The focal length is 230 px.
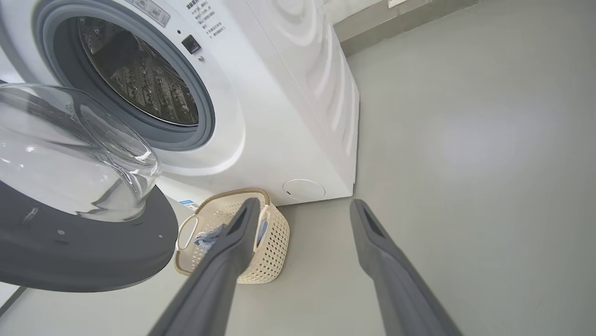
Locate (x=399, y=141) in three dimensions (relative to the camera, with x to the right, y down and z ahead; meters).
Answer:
(0.262, -0.065, 0.591)

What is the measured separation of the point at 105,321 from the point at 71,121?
31.58 inches

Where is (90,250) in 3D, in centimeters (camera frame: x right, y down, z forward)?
(-26.8, 10.9, 29.0)

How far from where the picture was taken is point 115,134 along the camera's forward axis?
14.62 inches

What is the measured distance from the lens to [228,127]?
0.45 metres

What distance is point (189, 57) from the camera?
0.35 metres

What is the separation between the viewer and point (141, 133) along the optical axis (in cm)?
52.8

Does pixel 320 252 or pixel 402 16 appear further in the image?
pixel 402 16

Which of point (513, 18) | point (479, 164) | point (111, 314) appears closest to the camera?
point (479, 164)

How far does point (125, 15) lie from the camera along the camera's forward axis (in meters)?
0.31

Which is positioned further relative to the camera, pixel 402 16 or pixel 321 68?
pixel 402 16

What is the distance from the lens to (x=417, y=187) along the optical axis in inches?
19.30

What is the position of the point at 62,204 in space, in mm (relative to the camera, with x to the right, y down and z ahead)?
(-315, 50, 297)

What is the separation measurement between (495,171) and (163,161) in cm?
73.5

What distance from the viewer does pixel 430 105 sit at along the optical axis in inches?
24.02

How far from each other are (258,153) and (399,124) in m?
0.40

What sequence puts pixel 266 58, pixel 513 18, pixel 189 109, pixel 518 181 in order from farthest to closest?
1. pixel 513 18
2. pixel 189 109
3. pixel 518 181
4. pixel 266 58

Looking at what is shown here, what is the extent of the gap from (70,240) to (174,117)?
0.36 m

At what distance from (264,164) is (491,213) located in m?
0.43

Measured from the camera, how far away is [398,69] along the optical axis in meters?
0.78

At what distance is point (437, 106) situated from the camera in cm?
59.6

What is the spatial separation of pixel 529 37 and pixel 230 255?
88.0cm
